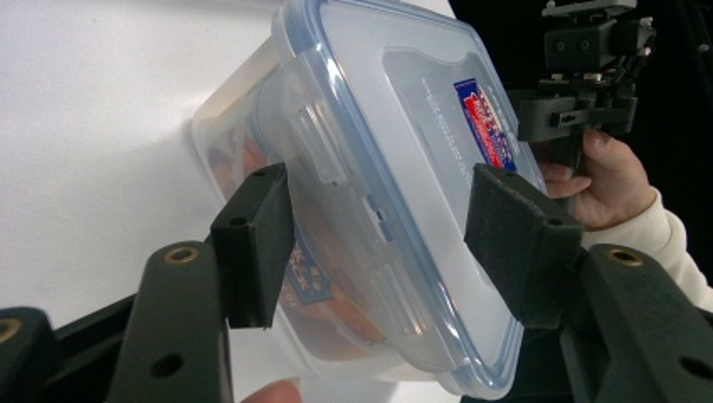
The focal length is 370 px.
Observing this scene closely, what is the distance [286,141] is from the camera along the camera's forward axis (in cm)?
9.2

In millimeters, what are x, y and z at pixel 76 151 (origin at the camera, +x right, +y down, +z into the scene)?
(-76, -13, 98)

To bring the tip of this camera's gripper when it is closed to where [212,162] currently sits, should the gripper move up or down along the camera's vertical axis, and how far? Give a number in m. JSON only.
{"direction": "up", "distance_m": 0.019}

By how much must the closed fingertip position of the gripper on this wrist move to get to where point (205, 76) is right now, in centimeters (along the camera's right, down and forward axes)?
(-6.9, -5.6, 3.0)

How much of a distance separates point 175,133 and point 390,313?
92 mm

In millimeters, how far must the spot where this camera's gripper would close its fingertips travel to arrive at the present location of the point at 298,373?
59

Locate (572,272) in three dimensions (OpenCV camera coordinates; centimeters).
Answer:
(4.1, 1.4, 6.8)

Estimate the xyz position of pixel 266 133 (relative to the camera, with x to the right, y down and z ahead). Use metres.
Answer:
(-0.023, -0.018, 0.095)

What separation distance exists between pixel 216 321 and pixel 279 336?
2.90 inches

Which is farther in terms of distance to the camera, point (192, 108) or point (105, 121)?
point (192, 108)

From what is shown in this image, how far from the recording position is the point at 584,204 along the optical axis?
28.5 centimetres

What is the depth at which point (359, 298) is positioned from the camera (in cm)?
9.7

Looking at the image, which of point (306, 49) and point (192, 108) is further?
point (192, 108)

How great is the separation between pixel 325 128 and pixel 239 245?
0.107 ft

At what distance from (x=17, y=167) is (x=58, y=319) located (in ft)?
0.12

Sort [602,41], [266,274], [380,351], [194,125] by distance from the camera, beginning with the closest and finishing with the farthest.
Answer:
[266,274]
[380,351]
[194,125]
[602,41]

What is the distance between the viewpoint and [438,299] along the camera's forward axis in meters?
0.09

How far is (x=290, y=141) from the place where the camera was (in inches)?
3.59

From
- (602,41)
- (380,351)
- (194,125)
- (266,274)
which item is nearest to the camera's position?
(266,274)

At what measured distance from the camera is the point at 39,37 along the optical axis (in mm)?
101

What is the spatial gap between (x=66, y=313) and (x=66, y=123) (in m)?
0.05

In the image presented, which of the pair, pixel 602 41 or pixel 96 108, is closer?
pixel 96 108

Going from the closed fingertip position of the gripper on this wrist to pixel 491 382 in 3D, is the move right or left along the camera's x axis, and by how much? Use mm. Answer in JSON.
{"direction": "right", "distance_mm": 23}

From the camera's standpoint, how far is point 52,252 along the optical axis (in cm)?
8.6

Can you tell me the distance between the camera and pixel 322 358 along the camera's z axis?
0.390ft

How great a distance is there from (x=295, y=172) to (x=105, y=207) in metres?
0.05

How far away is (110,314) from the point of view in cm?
6.1
